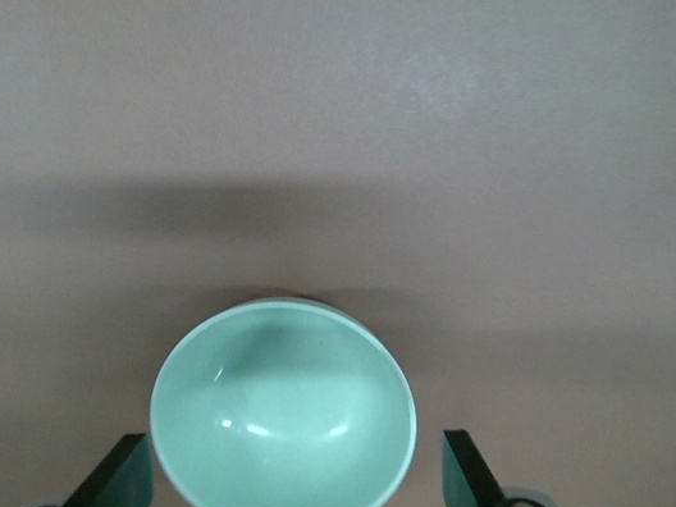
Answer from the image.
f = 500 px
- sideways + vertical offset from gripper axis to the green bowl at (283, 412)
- 1.7 centimeters left, then 5.0 centimeters down.
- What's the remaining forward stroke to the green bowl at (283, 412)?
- 13.3 centimeters.
